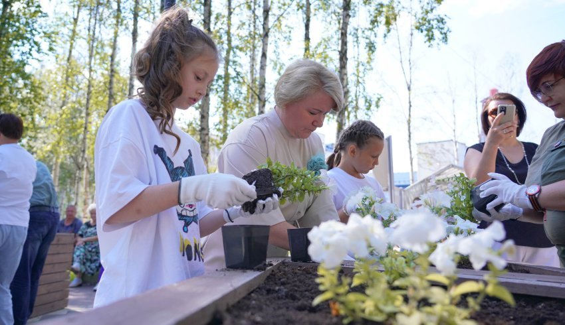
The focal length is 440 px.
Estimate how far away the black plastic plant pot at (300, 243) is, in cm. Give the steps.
Edges: (299, 228), (299, 262)
Real span ~ 15.1 cm
Span in the image = 262 - 228 = 34 px
Distance from the camera = focal length * real span / span in the image = 440 * 15.1 / 34 = 195.4 cm
